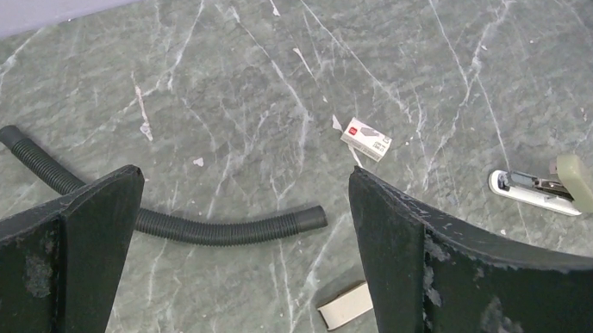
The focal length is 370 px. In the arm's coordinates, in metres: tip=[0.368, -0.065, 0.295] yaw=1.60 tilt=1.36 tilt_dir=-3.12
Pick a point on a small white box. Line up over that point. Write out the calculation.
Small white box: at (362, 137)
Spot straight below the gripper: (244, 264)
Offset right in the image ≈ 0.137 m
Offset up in the image ≈ 0.145 m
Image right, in the arm's axes = (cos(yaw), sin(yaw)) = (cos(1.60), sin(1.60)) = (-0.029, 1.000)
Image up, in the arm's axes = (-sin(yaw), cos(yaw)) = (-1.000, -0.029)
Move = offset right × image right + offset up × image up = 0.137 × (-0.029, 1.000) + 0.145 × (-1.000, -0.029) = (-0.149, 0.133) m
Target = tip + move = (0.368, -0.065) + (-0.149, 0.133) = (0.219, 0.068) m
Distance to move = √((-0.149)² + 0.133²) = 0.200 m
Lined up before moving (within 0.02 m)? 0.200 ≥ 0.02, so no
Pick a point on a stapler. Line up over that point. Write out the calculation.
Stapler: at (567, 195)
Spot straight below the gripper: (244, 264)
Offset right in the image ≈ 0.363 m
Offset up in the image ≈ 0.074 m
Image right, in the arm's axes = (cos(yaw), sin(yaw)) = (cos(1.60), sin(1.60)) = (-0.029, 1.000)
Image up, in the arm's axes = (-sin(yaw), cos(yaw)) = (-1.000, -0.029)
Move = offset right × image right + offset up × image up = 0.363 × (-0.029, 1.000) + 0.074 × (-1.000, -0.029) = (-0.085, 0.361) m
Target = tip + move = (0.368, -0.065) + (-0.085, 0.361) = (0.283, 0.296) m
Distance to move = √((-0.085)² + 0.361²) = 0.371 m
Lined up before moving (within 0.02 m)? 0.371 ≥ 0.02, so no
